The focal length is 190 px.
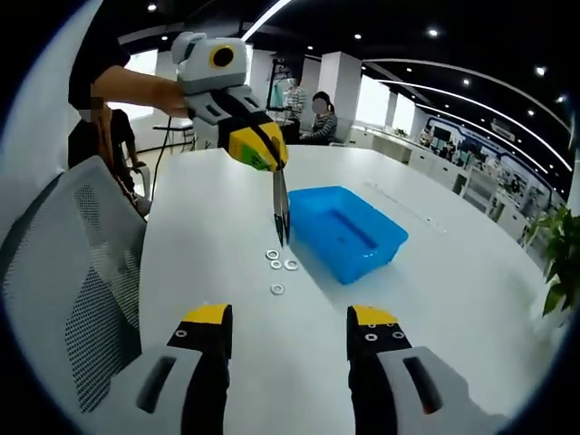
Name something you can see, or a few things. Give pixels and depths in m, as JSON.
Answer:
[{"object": "tweezers", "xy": [281, 213], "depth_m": 0.180}]

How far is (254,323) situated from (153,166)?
329.5 cm

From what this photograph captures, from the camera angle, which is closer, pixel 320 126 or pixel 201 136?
pixel 201 136

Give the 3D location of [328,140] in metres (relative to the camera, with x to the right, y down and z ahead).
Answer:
(0.446, -0.966, 2.105)

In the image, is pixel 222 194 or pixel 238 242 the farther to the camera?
pixel 222 194

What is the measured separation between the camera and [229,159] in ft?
1.92

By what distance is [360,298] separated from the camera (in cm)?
20.8

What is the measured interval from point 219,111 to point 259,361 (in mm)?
234

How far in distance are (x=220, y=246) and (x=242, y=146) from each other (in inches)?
6.22

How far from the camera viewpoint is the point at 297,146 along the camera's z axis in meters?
0.86

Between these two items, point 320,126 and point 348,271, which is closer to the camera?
point 348,271

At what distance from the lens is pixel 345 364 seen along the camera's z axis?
13.8 centimetres

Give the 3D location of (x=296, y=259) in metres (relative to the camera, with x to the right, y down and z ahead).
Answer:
(0.008, 0.052, 0.255)

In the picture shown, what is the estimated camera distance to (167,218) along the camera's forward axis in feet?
0.95

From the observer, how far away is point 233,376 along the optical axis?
0.12 metres

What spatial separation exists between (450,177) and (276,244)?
2556mm

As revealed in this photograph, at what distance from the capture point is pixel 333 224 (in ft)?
1.09

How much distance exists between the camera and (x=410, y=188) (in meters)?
0.59
